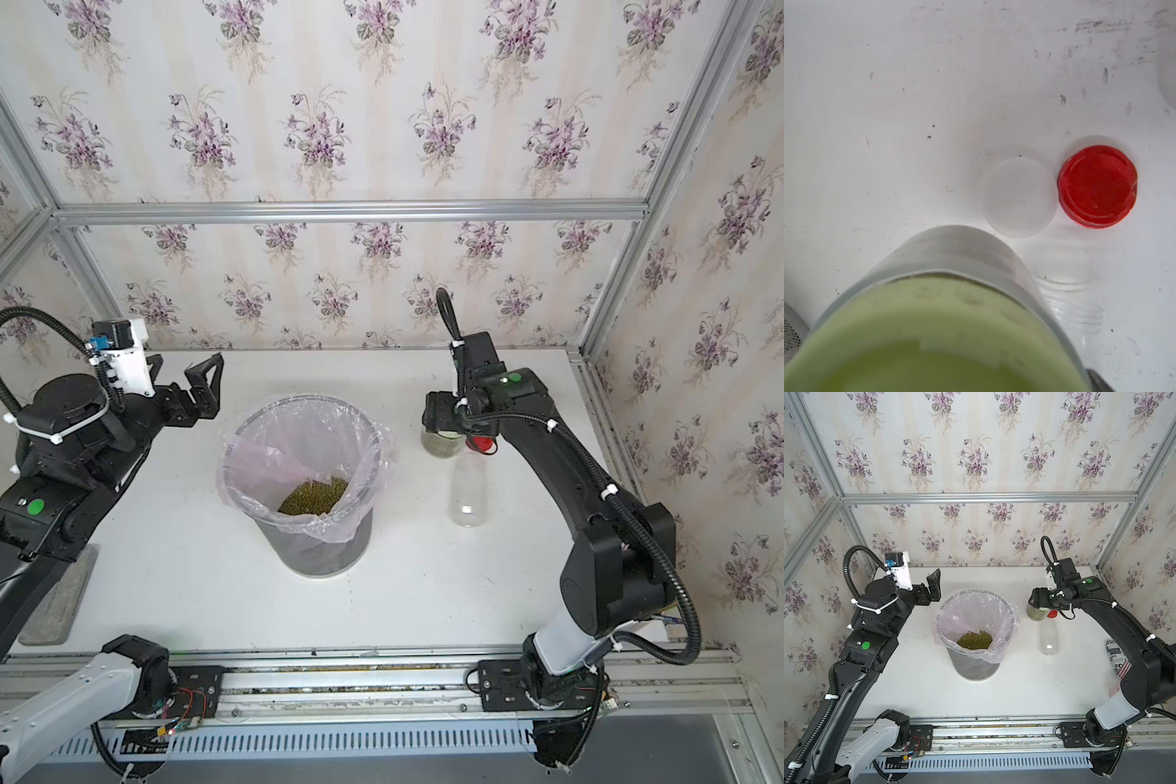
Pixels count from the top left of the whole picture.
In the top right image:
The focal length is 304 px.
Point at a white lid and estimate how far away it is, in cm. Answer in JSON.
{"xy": [1020, 197], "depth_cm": 27.1}
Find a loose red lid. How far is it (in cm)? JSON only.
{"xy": [1097, 187], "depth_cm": 25.3}
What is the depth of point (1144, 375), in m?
0.25
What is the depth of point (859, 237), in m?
0.30
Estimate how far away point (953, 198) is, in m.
0.29
